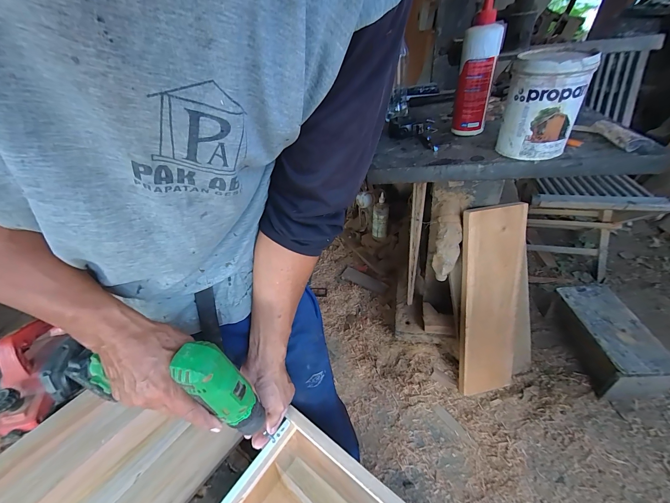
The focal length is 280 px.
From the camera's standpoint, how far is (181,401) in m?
0.308

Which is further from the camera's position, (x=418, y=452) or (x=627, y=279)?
(x=627, y=279)

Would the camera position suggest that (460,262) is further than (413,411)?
No

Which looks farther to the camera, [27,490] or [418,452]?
[418,452]

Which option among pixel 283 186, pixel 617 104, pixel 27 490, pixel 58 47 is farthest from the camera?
pixel 617 104

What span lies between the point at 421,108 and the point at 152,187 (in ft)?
2.731

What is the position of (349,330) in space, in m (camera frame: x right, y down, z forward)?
(0.064, 0.351, 1.258)

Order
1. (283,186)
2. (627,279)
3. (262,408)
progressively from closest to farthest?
1. (283,186)
2. (262,408)
3. (627,279)

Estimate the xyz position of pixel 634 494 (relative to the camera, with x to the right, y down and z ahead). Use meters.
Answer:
(0.794, 0.643, 0.750)

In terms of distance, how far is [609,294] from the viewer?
1.044 metres

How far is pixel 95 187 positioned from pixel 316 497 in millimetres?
461

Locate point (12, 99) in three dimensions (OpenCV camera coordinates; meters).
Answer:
(-0.174, -0.082, 0.152)

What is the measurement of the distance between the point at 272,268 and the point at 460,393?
0.954m

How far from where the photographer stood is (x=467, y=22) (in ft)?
2.177

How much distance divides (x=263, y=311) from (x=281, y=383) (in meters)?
0.109

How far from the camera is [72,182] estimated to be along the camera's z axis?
193 mm

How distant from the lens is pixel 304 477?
0.415m

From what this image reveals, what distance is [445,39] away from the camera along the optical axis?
0.690 metres

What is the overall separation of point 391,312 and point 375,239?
52.1 centimetres

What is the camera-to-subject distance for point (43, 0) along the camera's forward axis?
12.8cm

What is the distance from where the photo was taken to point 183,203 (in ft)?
0.775

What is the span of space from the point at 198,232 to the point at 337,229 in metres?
0.181

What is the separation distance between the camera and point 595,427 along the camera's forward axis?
0.873 m
